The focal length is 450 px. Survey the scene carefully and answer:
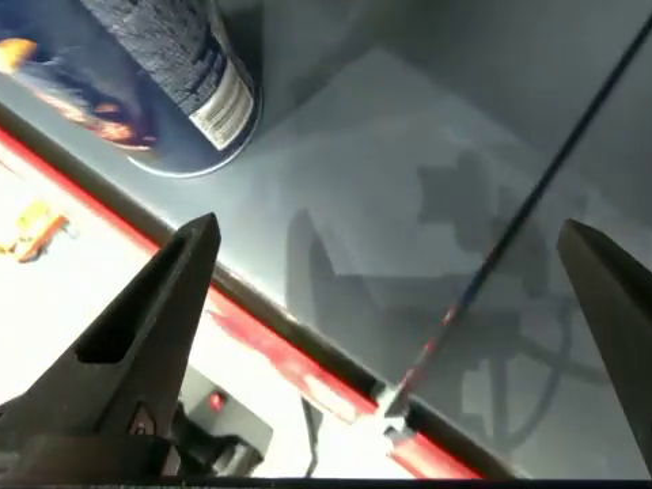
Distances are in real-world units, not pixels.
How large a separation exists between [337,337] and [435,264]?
0.172ft

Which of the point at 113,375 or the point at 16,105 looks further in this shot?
the point at 16,105

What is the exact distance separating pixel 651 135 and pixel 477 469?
0.169 meters

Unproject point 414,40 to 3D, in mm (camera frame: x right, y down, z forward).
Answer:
(42, -97, 207)

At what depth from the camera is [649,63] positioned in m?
0.199

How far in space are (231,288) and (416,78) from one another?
0.127 metres

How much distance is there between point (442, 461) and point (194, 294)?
127 mm

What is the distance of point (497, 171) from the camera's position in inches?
7.68

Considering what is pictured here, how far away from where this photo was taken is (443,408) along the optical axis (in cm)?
18.0

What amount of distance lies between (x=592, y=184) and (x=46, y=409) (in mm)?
210

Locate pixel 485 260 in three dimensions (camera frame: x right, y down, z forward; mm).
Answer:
(70, 7, 189)

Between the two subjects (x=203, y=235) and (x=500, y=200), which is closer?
(x=203, y=235)

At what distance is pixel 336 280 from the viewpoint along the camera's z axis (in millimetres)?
192

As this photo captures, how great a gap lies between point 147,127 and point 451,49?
0.139m

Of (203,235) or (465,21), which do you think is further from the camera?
(465,21)

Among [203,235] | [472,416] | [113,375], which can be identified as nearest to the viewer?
[113,375]

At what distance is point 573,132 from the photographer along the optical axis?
7.72 inches

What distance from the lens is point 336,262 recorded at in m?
0.193

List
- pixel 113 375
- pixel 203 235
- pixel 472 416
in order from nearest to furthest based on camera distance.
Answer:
pixel 113 375 → pixel 203 235 → pixel 472 416

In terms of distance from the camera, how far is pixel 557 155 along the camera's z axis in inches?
7.67

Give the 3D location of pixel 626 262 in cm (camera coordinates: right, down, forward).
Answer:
(6.8, 0.4, 9.5)

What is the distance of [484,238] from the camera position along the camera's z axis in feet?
0.626

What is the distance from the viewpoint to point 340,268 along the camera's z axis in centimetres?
19.3
